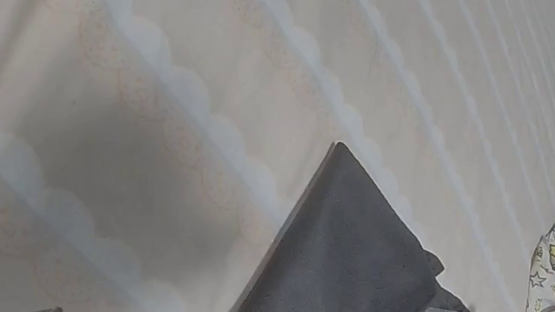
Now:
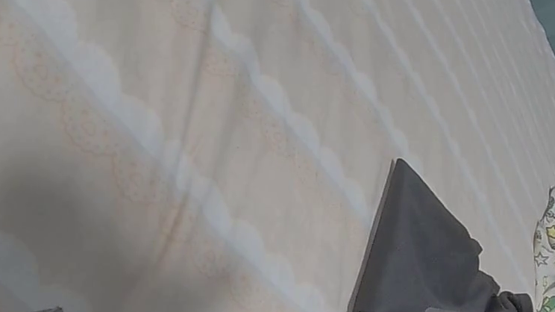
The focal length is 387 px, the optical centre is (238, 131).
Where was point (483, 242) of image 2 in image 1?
[452, 257]
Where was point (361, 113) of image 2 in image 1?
[290, 79]
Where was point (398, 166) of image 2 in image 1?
[336, 152]
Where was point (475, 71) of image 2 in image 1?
[485, 53]
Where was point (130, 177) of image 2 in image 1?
out of view
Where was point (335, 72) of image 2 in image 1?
[256, 23]
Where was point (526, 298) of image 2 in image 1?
out of view
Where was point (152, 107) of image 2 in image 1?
out of view
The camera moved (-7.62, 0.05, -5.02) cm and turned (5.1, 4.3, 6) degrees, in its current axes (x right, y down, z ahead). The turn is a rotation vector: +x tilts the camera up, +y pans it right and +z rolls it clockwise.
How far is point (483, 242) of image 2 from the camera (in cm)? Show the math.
Same point in image 1: (452, 257)
Lens distortion: too large to triangulate
Depth ≈ 37.6 cm
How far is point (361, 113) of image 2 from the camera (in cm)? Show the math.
Same point in image 1: (290, 79)
Lens distortion: small
Without the rotation = (290, 79) rotated by (-5.1, -4.3, -6) degrees = (257, 110)
Parallax in x = 257 - 361 = -104 px
Pixels from centre = 257 - 238 = 19 px
Depth = (focal length * move right - pixels from centre * move ahead) / parallax = (387 * (-7.62) - 19 * (-5.02)) / (-104) = (-2948.94 - (-95.38)) / (-104) = -2853.56 / (-104) = 27.4 cm
